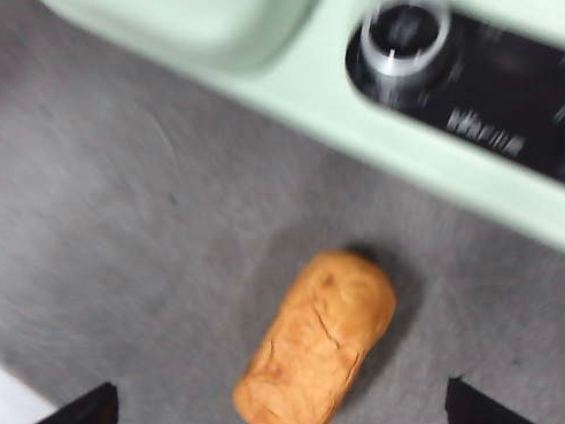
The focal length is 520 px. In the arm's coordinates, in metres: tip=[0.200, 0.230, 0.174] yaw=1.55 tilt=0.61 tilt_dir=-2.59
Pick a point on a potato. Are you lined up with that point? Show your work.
Potato: pixel (315, 346)
Going straight down, the gripper lands at: (383, 370)
Offset right in the image ~ -0.022 m
Offset up in the image ~ 0.013 m
Image right, in the arm's axes = (cos(yaw), sin(yaw)) = (cos(1.55), sin(1.55)) = (0.021, 1.000)
Image up, in the arm's axes = (-sin(yaw), cos(yaw)) = (-1.000, 0.021)
Move = offset right * image right + offset up * image up = -0.022 * (0.021, 1.000) + 0.013 * (-1.000, 0.021) = (-0.013, -0.022) m
Target = tip + move = (0.200, 0.230) + (-0.013, -0.022) = (0.187, 0.208) m
Length of the move = sqrt((-0.013)**2 + (-0.022)**2) = 0.026 m
Lined up (within 0.02 m)? 0.026 >= 0.02, so no
